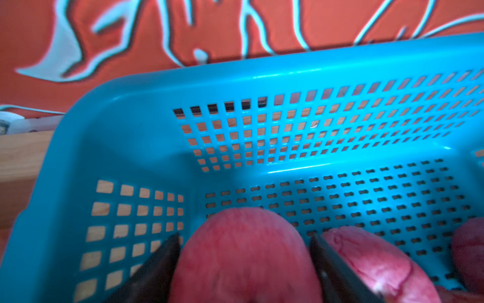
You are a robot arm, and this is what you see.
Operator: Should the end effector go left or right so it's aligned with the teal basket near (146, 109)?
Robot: Confirmed: left.
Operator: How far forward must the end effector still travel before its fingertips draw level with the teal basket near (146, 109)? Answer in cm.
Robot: Roughly 3.5 centimeters.
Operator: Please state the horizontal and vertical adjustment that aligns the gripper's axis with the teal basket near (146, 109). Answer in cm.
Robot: It's 5.8 centimeters left and 6.1 centimeters up.
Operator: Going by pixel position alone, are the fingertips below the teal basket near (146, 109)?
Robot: Yes.
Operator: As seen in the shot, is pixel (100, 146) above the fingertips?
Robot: Yes.
